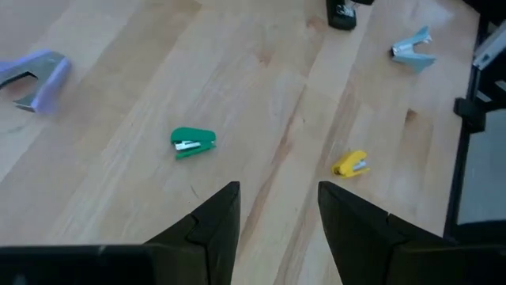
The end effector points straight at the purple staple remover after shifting 179 millimetres to the left and 47 millimetres up.
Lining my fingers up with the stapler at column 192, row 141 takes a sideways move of 65 millimetres to the left.
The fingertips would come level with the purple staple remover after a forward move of 116 millimetres.
